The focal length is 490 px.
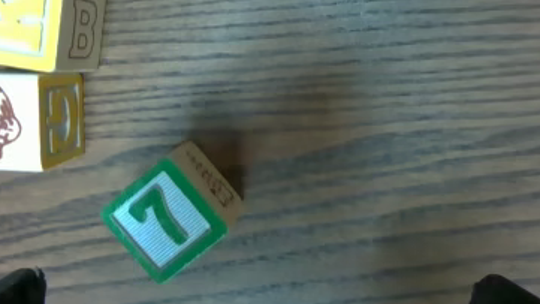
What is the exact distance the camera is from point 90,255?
0.600ft

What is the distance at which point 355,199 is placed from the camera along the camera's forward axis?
17.1cm

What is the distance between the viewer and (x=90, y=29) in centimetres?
15.9

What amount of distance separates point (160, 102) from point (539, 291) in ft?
0.486

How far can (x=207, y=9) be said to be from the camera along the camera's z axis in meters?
0.164

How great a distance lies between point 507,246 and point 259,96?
101 mm

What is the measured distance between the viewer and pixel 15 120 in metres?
0.145

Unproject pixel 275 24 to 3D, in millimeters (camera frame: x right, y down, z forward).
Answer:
(2, -43, 163)

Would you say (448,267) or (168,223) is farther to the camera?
(448,267)

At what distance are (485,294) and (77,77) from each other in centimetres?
14.0

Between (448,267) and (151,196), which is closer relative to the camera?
(151,196)

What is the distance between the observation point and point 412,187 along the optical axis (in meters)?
0.169

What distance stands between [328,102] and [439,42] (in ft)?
0.138

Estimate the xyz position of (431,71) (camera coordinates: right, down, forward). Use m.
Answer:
(0.054, -0.027, 0.162)

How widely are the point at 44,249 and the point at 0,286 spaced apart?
0.111 meters

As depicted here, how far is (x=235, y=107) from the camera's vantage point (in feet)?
0.555

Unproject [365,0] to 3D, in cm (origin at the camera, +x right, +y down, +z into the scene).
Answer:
(3.2, -5.1, 16.0)

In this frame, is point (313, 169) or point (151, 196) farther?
point (313, 169)

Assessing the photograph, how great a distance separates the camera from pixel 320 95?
16.6cm

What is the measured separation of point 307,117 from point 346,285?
0.062m

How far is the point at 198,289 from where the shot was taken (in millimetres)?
182
